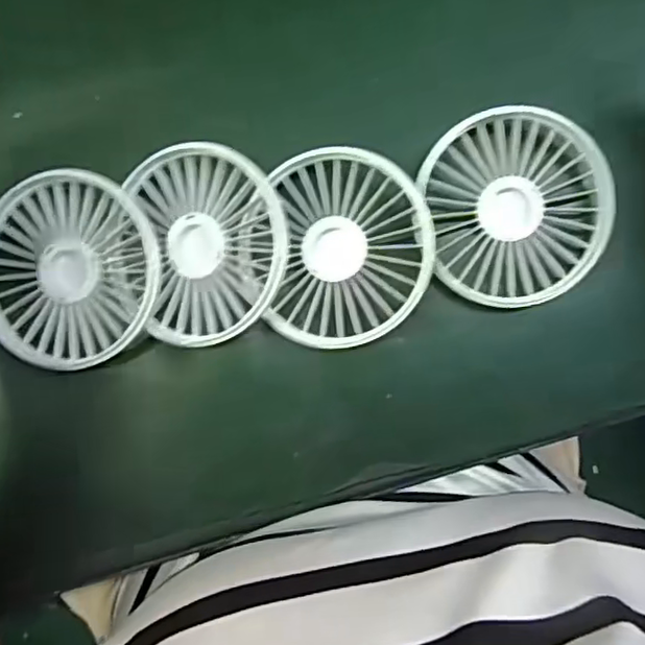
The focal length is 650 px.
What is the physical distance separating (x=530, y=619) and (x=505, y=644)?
0.044ft

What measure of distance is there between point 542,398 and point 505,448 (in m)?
0.030

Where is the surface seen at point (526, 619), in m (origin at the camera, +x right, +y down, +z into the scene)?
(0.066, 0.097, 0.213)

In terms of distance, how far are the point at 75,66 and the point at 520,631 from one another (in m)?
0.310

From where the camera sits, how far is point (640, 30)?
34.6cm

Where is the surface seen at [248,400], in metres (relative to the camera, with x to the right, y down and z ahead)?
(-0.036, 0.037, 0.310)

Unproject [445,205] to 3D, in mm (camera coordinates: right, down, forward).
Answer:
(56, -54, 307)

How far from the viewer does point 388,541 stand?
0.258 meters

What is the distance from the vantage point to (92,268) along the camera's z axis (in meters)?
0.298

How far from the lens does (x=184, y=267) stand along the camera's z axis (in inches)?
11.78

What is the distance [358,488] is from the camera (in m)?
0.315

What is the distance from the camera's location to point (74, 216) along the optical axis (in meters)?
0.300

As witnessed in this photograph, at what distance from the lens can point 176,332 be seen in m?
0.300

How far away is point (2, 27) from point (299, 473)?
25.9cm

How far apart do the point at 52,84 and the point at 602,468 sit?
38.06 inches

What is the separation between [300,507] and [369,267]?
4.71 inches

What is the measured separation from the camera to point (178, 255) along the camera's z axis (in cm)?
30.0

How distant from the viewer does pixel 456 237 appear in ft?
1.013
